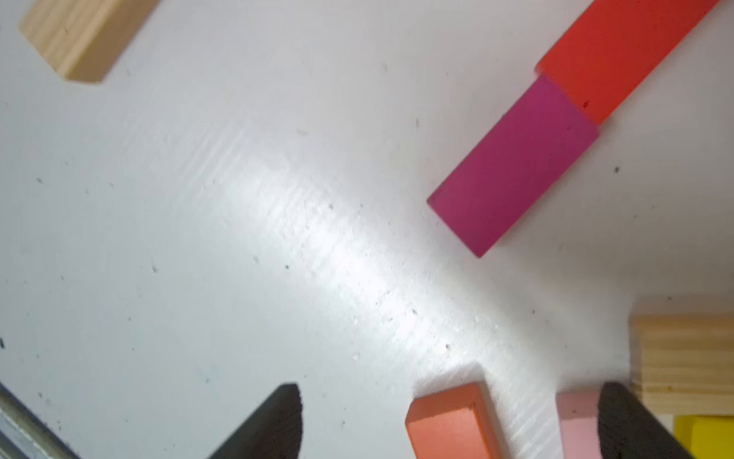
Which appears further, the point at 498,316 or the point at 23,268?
the point at 23,268

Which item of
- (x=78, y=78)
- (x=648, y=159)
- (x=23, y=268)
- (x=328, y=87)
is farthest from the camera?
(x=23, y=268)

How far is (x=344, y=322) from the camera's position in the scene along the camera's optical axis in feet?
0.579

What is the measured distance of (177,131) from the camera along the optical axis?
0.185 m

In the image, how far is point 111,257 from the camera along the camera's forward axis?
205 millimetres

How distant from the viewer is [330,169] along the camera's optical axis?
167 millimetres

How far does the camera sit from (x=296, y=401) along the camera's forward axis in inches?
4.06

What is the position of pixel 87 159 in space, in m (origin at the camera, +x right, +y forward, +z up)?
(-0.122, 0.200, 0.031)

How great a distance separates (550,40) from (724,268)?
10.5 cm

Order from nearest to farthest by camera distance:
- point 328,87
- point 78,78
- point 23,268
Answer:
point 328,87
point 78,78
point 23,268

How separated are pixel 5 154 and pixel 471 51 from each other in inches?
8.48

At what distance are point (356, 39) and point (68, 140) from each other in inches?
5.46

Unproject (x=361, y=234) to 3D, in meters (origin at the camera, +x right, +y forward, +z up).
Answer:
(-0.001, 0.168, -0.001)

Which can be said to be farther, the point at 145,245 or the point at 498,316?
the point at 145,245

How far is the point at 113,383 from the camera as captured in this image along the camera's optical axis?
216mm

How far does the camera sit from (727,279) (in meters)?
0.128

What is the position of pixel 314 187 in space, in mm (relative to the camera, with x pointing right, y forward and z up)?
(-20, 171, 17)

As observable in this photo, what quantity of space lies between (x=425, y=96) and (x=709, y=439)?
15.8cm

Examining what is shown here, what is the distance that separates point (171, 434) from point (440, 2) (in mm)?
215

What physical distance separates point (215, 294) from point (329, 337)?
0.179 feet

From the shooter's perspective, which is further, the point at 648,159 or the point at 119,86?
the point at 119,86

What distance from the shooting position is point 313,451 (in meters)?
0.191

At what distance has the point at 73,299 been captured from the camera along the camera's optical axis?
0.703 ft
